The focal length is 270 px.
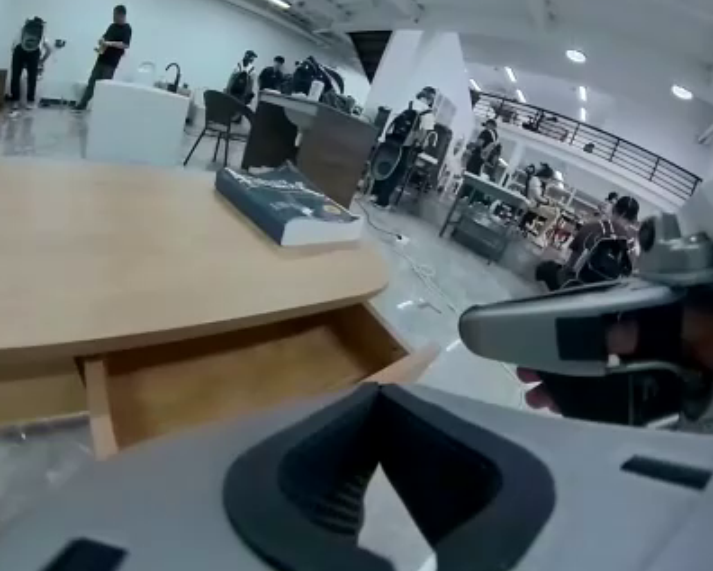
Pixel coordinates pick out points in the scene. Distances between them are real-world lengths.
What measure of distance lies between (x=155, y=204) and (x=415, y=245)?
2.11 metres

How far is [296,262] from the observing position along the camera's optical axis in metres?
0.37

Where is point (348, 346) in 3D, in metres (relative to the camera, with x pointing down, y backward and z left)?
(0.094, -0.416, 0.013)

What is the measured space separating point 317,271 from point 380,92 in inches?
182.65

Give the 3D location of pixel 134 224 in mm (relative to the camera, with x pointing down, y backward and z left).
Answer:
(-72, -298, 290)

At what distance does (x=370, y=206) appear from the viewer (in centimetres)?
304.0

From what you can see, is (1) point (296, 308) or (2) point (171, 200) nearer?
(1) point (296, 308)

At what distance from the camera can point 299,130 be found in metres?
1.57

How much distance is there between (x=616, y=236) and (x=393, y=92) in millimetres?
3791

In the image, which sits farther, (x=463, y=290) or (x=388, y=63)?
(x=388, y=63)

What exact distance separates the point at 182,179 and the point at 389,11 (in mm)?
4816

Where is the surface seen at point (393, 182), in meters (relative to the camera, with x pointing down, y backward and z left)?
(-1.256, -3.154, -0.444)

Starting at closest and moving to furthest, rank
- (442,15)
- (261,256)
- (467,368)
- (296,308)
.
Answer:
(296,308) → (261,256) → (467,368) → (442,15)

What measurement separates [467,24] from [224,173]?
4077 mm

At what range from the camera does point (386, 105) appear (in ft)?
12.46

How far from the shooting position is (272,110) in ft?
5.46

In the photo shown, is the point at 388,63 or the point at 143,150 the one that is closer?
the point at 143,150

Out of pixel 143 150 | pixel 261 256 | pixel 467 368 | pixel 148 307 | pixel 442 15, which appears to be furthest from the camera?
pixel 442 15

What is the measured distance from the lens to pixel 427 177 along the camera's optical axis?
11.793ft

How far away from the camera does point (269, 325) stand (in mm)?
391

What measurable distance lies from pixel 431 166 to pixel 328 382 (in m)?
3.73

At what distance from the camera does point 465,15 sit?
238.9 cm

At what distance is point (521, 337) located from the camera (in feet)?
0.37
